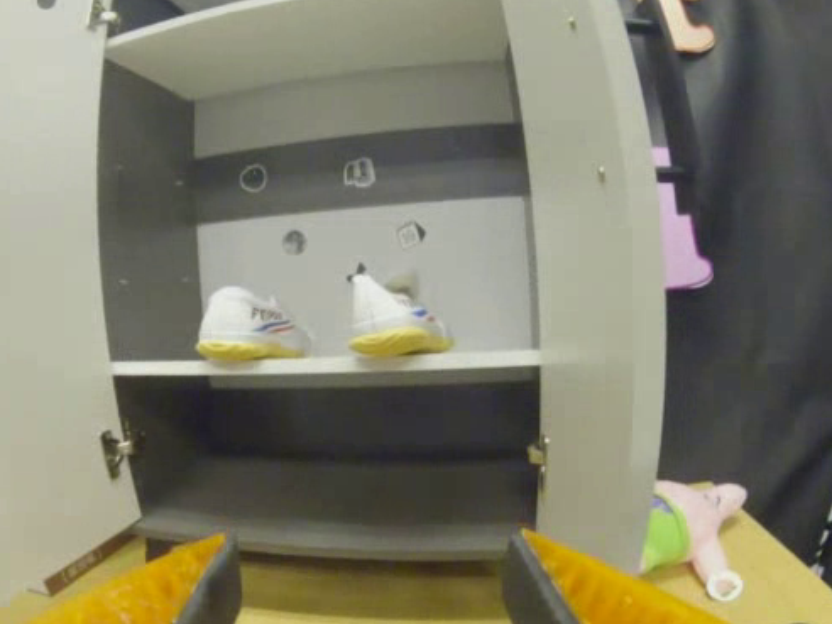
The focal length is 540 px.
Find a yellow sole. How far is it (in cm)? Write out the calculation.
Location: (403, 342)
Opposite edges: (350, 342), (450, 342)
Apparent span = 450 - 350 = 100 px
Real span: about 9.3 cm
Depth = focal length * real span / apparent span = 540 * 9.3 / 100 = 50.2 cm
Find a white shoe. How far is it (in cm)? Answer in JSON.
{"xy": [246, 333], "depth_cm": 51.2}
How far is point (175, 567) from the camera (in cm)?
12.6
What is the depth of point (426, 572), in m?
0.609
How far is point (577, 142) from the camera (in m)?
0.279
